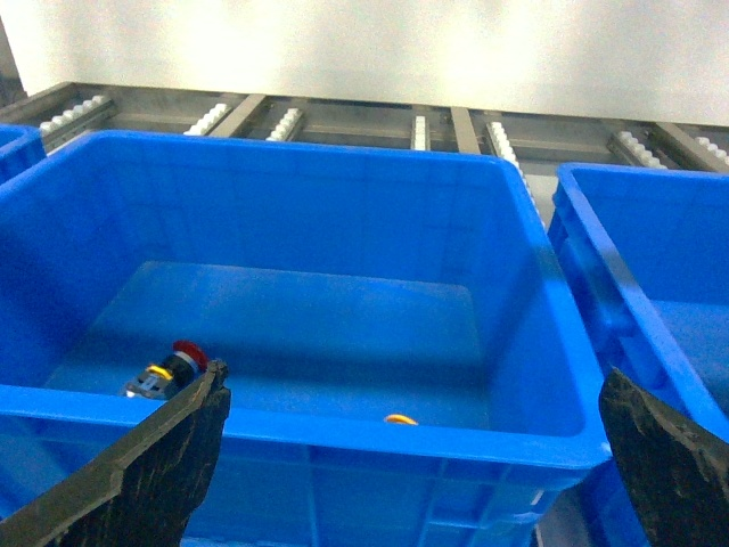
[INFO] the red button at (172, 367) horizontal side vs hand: left
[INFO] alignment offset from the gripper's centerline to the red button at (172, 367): left by 7.3 inches, down by 7.4 inches
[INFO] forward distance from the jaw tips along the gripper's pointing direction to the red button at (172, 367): 9.0 inches
